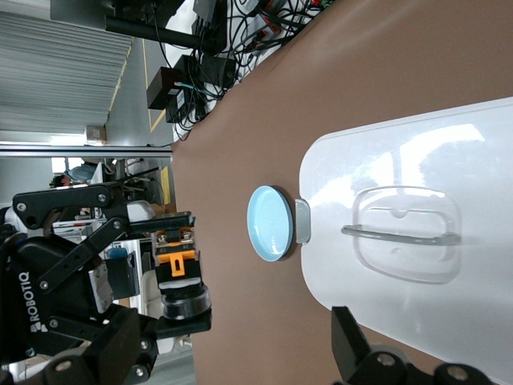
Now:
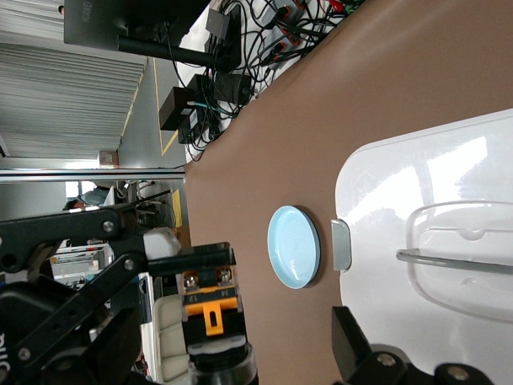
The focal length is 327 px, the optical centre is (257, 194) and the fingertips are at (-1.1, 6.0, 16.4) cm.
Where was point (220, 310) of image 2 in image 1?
[183, 259]
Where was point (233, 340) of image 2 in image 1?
[192, 280]
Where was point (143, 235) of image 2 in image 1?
[127, 204]
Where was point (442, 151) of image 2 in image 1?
[381, 144]
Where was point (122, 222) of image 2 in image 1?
[112, 195]
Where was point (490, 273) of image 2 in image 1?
[411, 244]
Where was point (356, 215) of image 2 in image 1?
[316, 195]
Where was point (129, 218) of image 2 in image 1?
[116, 192]
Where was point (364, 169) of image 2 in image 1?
[323, 156]
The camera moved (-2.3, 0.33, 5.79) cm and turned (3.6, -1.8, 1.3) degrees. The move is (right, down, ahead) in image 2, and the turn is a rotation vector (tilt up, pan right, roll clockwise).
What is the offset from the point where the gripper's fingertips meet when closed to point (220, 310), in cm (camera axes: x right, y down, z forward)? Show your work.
In image 1: (183, 259)
Lens distortion: small
With the camera's turn undone = (183, 259) rotated by (-3.6, 1.8, -1.3) degrees = (194, 282)
Shift in y = 282 - 310 = -28 px
Pixels from centre = 282 - 194 = 88 px
Depth = (focal length * move down - pixels from centre * move ahead) / shift = (327 * 0.33 - 88 * 5.79) / (-28) = (107.91 - 509.52) / (-28) = -401.61 / (-28) = 14.3 cm
Right of the camera = (x - centre x) * depth / focal length = (220 - 257) * 14.3 / 327 = -1.6 cm
Down from the camera = (y - centre y) * depth / focal length = (310 - 194) * 14.3 / 327 = 5.1 cm
From the fingertips = (right, down, depth) - fingertips = (-1.6, 5.1, 14.3) - (-1.1, 6.0, 16.4) = (-0.5, -0.9, -2.1) cm
Between the fingers? maybe
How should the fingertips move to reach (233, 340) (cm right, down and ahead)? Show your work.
In image 1: (192, 280)
Lens distortion: small
With the camera's turn undone = (192, 280) rotated by (-3.6, 1.8, -1.3) degrees = (204, 303)
Shift in y = 303 - 340 = -37 px
Pixels from centre = 303 - 194 = 109 px
Depth = (focal length * move down - pixels from centre * move ahead) / shift = (327 * 0.33 - 109 * 5.79) / (-37) = (107.91 - 631.11) / (-37) = -523.2 / (-37) = 14.1 cm
Right of the camera = (x - centre x) * depth / focal length = (233 - 257) * 14.1 / 327 = -1.0 cm
Down from the camera = (y - centre y) * depth / focal length = (340 - 194) * 14.1 / 327 = 6.3 cm
From the fingertips = (right, down, depth) - fingertips = (-1.0, 6.3, 14.1) - (-1.1, 6.0, 16.4) = (0.1, 0.3, -2.3) cm
Between the fingers? yes
